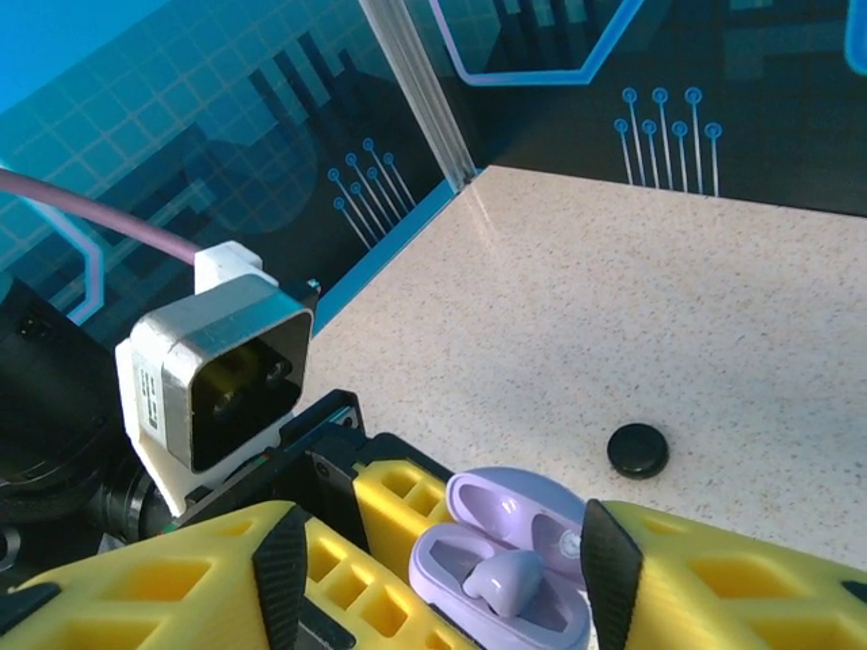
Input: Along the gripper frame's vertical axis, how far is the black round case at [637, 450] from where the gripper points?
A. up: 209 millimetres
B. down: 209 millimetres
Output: B
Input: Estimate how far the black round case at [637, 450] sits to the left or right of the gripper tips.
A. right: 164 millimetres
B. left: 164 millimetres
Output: A
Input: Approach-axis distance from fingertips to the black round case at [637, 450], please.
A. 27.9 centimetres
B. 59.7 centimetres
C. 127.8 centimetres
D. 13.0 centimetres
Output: A
